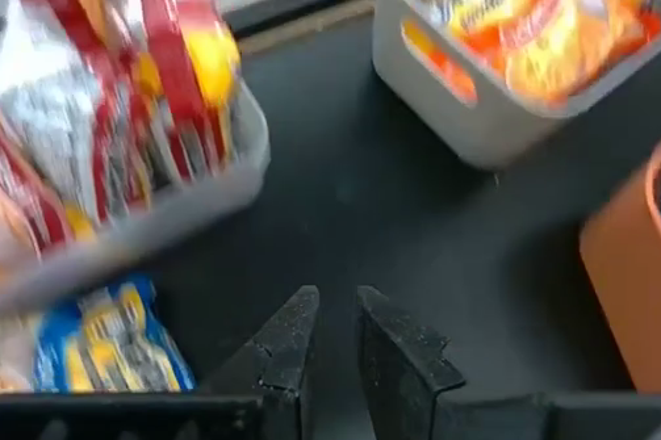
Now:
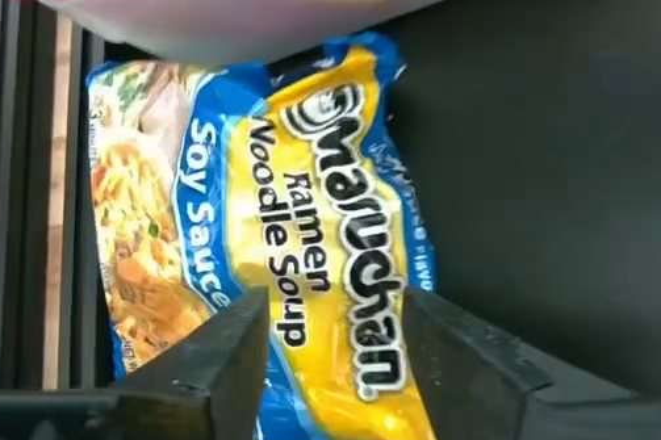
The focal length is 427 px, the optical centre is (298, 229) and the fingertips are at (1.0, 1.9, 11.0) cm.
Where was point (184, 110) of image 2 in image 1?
[31, 342]
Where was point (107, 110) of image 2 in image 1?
out of view
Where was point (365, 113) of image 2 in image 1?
[141, 320]
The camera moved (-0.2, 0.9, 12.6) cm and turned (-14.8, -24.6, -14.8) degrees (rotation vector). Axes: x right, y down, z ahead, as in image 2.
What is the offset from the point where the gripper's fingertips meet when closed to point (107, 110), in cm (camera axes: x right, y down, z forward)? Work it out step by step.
Same point in image 1: out of view, so can't triangulate
Depth ≈ 13.8 cm
Right of the camera = (x - centre x) * depth / focal length = (107 - 298) * 13.8 / 427 = -6.2 cm
Down from the camera = (y - centre y) * depth / focal length = (110 - 229) * 13.8 / 427 = -3.8 cm
Offset = (right, down, depth) - fingertips = (-6.2, -3.8, 13.8) - (1.0, 1.9, 11.0) = (-7.2, -5.7, 2.8) cm
Would closing now pinch that exact spot? no
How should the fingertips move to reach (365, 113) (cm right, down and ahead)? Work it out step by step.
Same point in image 1: (141, 320)
Lens distortion: small
With the camera's turn undone = (141, 320) rotated by (14.8, 24.6, 14.8) degrees = (328, 189)
Shift in y = 189 - 113 = 76 px
Pixels from centre = 189 - 229 = -40 px
Depth = (focal length * move down - pixels from centre * move ahead) / shift = (427 * 0.9 - (-40) * 12.6) / 76 = (384.3 - (-504)) / 76 = 888.3 / 76 = 11.7 cm
Right of the camera = (x - centre x) * depth / focal length = (365 - 298) * 11.7 / 427 = 1.8 cm
Down from the camera = (y - centre y) * depth / focal length = (113 - 229) * 11.7 / 427 = -3.2 cm
Offset = (right, down, depth) - fingertips = (1.8, -3.2, 11.7) - (1.0, 1.9, 11.0) = (0.8, -5.1, 0.7) cm
Would closing now pinch that exact spot? no
